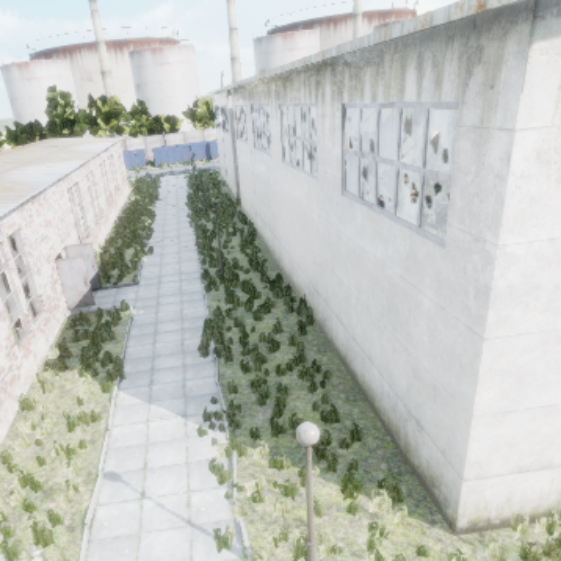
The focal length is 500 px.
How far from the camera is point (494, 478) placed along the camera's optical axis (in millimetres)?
8489

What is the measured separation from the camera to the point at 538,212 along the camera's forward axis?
7.08m

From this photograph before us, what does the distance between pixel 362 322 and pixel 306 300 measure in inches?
259

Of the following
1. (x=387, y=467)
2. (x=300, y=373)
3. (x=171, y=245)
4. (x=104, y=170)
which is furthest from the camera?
(x=104, y=170)

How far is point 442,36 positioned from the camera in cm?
825

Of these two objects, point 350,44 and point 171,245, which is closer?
point 350,44

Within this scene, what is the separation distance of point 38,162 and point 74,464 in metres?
22.9

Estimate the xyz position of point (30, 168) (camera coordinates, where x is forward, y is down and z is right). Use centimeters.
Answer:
(2582, -557, -1285)

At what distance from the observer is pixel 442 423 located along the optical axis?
8.98 metres

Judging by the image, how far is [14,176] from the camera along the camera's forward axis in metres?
22.9

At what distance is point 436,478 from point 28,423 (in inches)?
400

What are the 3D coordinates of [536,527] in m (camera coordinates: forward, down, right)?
(8.81, 4.44, 4.55)

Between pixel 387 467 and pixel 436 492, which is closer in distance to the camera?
pixel 436 492

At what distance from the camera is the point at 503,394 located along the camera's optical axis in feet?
26.0

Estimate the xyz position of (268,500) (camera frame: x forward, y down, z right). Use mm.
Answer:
(9754, 4555, -245)

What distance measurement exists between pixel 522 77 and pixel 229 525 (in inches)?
329

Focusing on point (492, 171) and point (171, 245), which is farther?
point (171, 245)

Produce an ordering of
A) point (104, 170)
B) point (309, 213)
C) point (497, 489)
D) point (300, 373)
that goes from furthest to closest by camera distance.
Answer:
1. point (104, 170)
2. point (309, 213)
3. point (300, 373)
4. point (497, 489)

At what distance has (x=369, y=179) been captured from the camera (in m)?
40.1

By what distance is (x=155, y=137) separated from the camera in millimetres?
77573

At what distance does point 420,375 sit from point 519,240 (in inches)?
138

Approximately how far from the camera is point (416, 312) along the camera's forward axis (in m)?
9.77

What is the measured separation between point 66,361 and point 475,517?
13.4 meters
